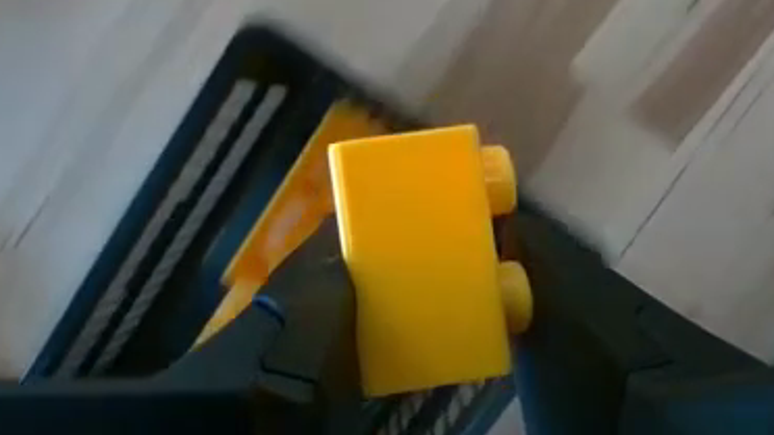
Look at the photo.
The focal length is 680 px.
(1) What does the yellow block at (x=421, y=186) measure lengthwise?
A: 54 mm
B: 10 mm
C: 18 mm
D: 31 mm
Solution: D
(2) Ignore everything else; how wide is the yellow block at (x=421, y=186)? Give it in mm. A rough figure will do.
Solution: 18 mm
